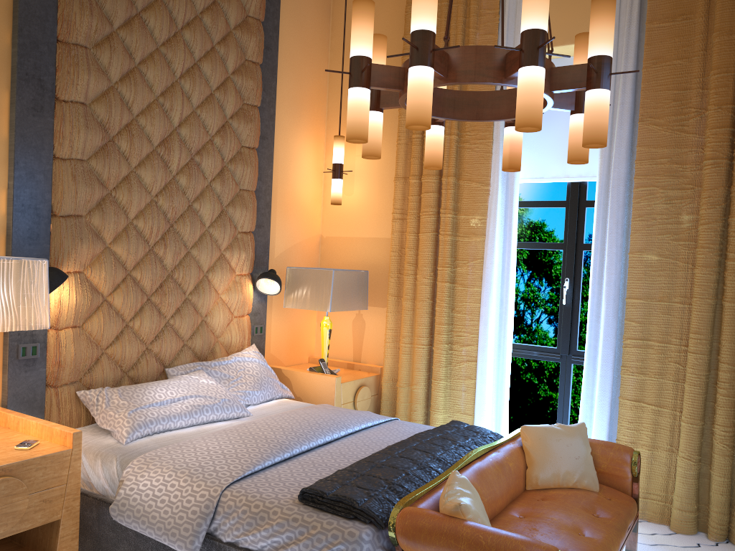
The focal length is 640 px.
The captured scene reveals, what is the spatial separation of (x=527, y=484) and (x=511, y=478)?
223 millimetres

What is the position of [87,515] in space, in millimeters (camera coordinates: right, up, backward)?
(-1309, -1059, -2972)

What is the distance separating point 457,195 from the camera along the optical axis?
450 cm

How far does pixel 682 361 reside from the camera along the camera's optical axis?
12.3 ft

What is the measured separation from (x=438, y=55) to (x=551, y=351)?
2.85 metres

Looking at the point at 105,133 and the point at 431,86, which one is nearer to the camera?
the point at 431,86

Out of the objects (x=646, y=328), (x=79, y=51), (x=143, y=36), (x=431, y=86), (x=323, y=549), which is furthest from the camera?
(x=646, y=328)

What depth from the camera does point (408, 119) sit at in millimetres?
2150

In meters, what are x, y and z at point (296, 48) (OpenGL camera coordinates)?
(-0.55, 1.84, -4.88)

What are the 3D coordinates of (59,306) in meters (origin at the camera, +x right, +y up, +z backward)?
(-1.58, -0.09, -3.27)

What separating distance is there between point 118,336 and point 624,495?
9.31 feet

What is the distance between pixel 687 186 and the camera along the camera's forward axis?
12.3 feet

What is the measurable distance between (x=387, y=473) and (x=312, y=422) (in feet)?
2.68

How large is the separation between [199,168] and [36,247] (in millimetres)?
1174

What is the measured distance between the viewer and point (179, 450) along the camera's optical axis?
2.96 metres

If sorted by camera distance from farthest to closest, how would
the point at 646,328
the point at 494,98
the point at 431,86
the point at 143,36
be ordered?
the point at 646,328, the point at 143,36, the point at 494,98, the point at 431,86

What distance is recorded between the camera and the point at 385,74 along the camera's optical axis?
97.1 inches

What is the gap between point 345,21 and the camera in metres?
4.93

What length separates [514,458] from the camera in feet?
10.3

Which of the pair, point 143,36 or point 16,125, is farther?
point 143,36

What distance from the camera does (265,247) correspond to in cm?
465

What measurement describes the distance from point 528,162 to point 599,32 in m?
2.35

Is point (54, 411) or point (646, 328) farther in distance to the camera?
point (646, 328)
